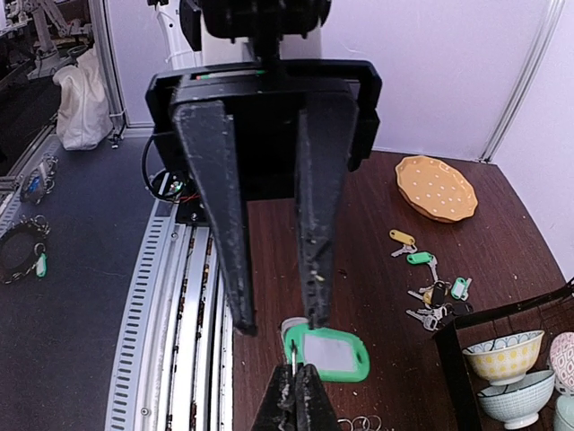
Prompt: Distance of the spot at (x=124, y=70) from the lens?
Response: Around 563 mm.

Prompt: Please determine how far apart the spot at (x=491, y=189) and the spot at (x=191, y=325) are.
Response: Around 721 mm.

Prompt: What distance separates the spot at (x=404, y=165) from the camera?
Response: Around 635 mm.

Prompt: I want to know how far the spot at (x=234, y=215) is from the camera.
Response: Around 92 mm.

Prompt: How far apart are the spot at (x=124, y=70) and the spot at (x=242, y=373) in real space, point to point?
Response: Around 646 mm.

